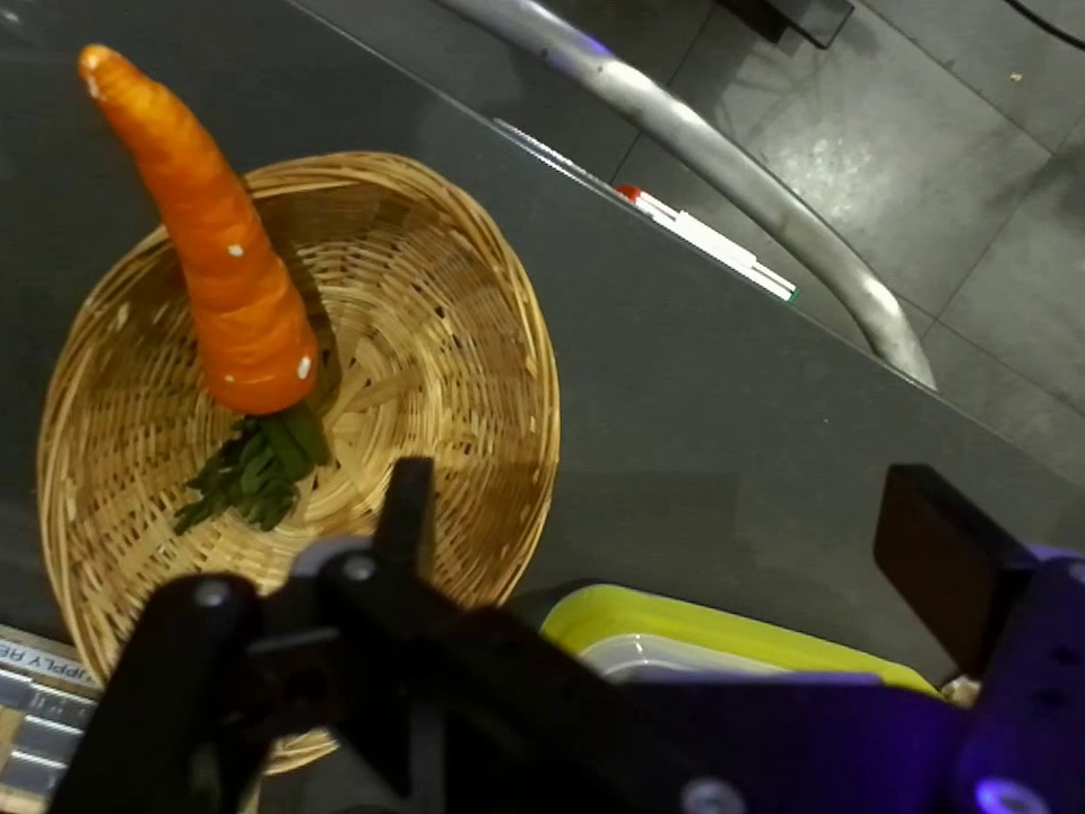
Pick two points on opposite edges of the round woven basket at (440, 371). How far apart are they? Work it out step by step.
Actual size ≈ 17.5 cm
Edge pixels: (39, 450), (551, 351)
Size in the image = √((551 − 39)² + (450 − 351)²) = 521 px
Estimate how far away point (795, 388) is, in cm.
38.1
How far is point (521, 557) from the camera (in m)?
0.321
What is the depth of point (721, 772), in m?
0.073
